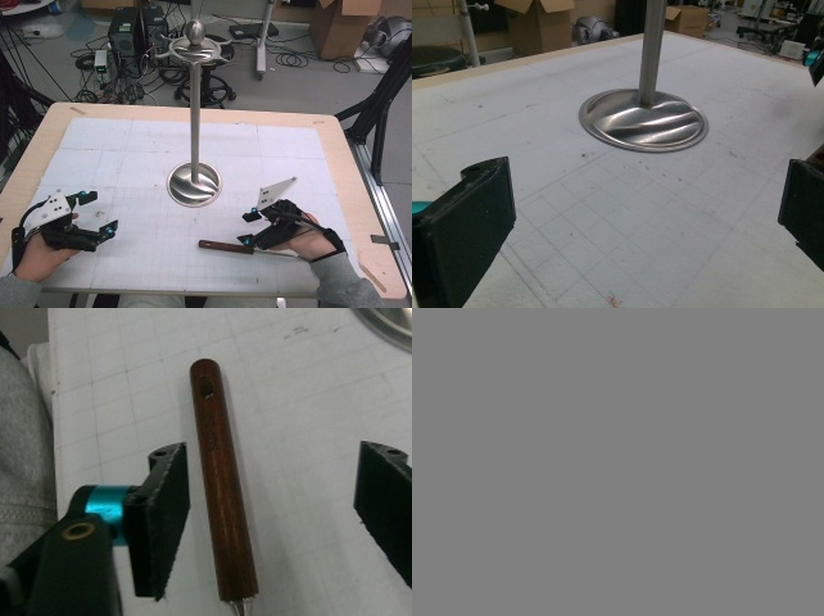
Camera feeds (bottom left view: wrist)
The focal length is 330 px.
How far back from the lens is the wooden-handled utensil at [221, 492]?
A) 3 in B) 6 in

B

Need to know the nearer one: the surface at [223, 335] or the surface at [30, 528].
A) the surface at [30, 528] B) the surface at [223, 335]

B

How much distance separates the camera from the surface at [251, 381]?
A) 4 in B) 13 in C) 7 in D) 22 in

C

